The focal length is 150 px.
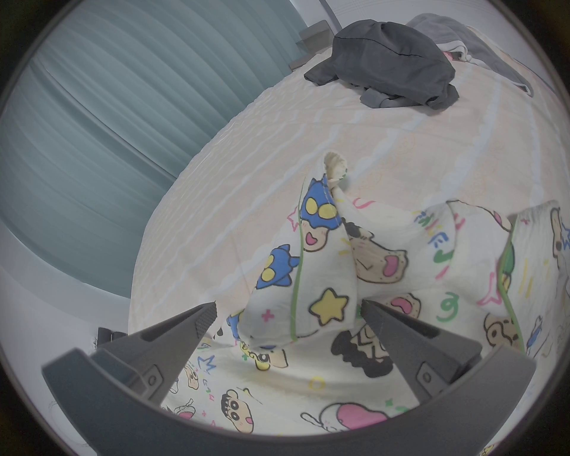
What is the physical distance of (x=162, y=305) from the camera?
0.241 meters

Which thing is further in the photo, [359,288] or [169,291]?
[169,291]

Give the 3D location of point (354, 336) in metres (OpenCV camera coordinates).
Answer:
(0.040, 0.062, 0.072)

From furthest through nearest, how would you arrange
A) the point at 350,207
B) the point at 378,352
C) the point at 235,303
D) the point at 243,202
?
the point at 243,202 > the point at 235,303 > the point at 350,207 > the point at 378,352

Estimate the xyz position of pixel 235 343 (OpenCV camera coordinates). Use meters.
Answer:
(-0.041, 0.097, 0.107)

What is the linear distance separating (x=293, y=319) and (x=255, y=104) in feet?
2.867

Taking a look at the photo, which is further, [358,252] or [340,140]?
[340,140]

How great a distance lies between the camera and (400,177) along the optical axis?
4.25 inches

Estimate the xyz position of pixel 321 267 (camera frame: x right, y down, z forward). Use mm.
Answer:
(23, 24, 93)

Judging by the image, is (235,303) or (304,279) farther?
(235,303)

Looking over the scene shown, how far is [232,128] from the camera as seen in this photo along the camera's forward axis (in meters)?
0.583

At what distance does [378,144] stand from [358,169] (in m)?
0.042

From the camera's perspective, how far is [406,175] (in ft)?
0.350

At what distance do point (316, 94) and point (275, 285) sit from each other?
0.412 m

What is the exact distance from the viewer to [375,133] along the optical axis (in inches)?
5.74

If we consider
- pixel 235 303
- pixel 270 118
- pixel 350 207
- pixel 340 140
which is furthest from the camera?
pixel 270 118

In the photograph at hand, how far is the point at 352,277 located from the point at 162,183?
1.368m

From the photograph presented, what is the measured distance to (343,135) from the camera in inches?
6.83

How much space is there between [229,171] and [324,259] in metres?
0.314

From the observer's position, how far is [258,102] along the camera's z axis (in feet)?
1.993

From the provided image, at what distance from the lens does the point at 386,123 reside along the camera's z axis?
14.3cm

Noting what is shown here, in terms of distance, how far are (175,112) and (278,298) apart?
1.282 metres

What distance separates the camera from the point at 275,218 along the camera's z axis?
17.4cm
